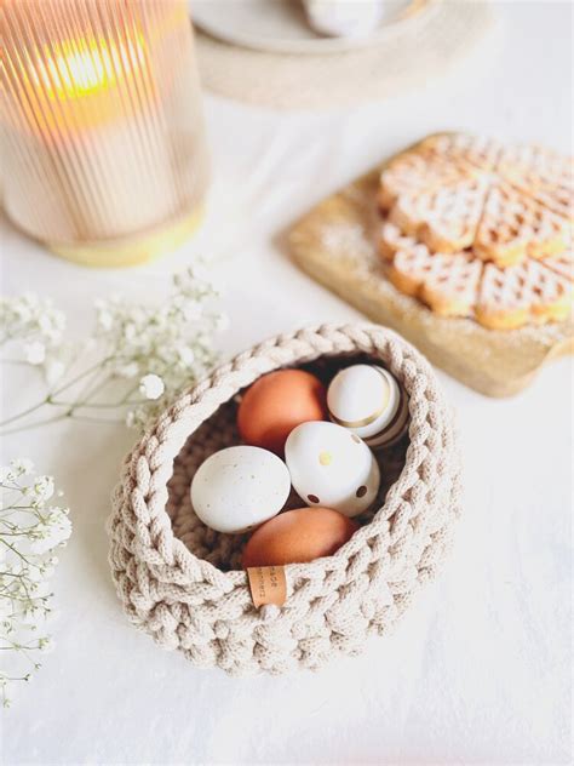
Planning a pinch grasp: is the speckled white egg at (x=240, y=489) narrower than the 3cm finger gap?
nope
With the gripper opened to 8cm, will the cotton cord basket at (x=321, y=590) fit between the fingers?
nope
is the white egg at (x=332, y=468) thinner than 2cm across
nope
